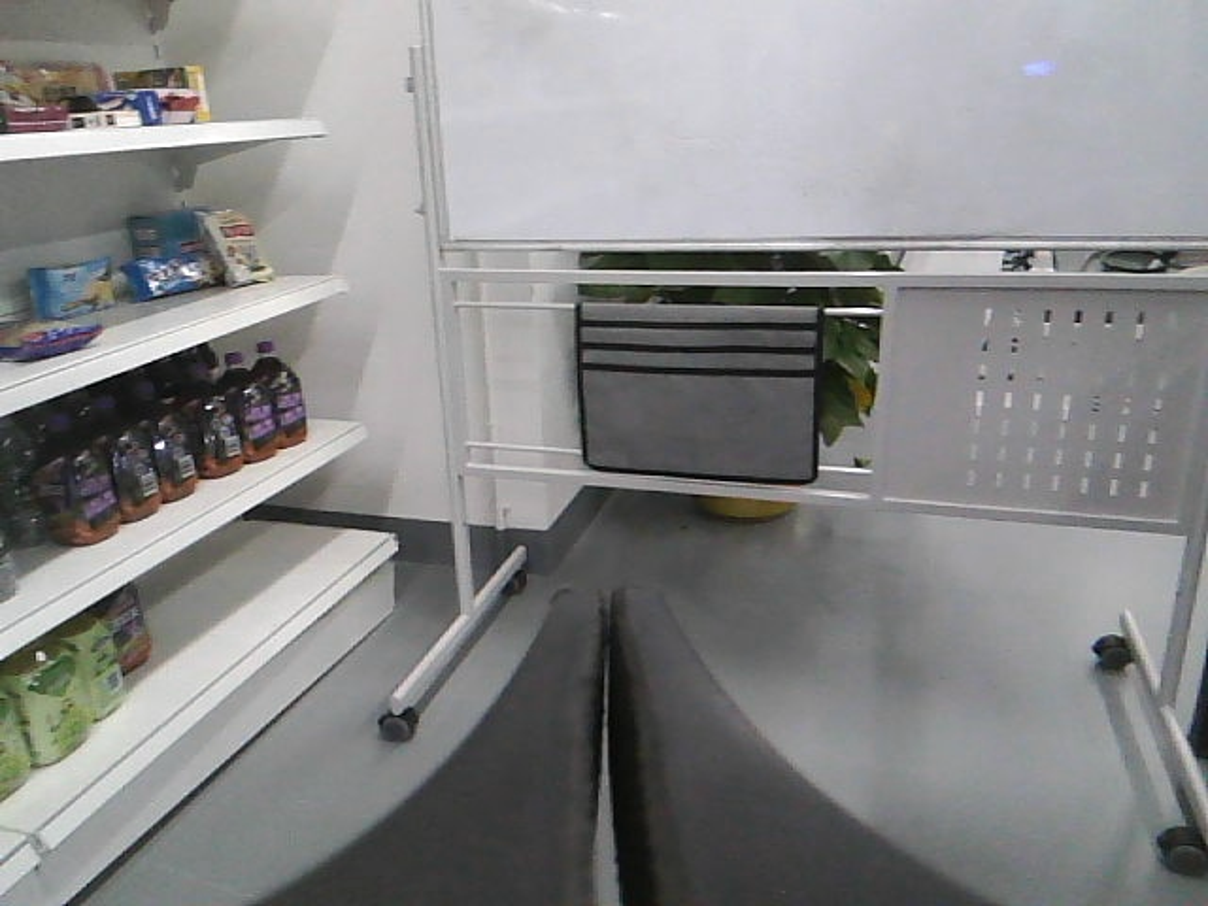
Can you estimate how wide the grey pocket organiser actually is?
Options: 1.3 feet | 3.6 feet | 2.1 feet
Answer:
1.3 feet
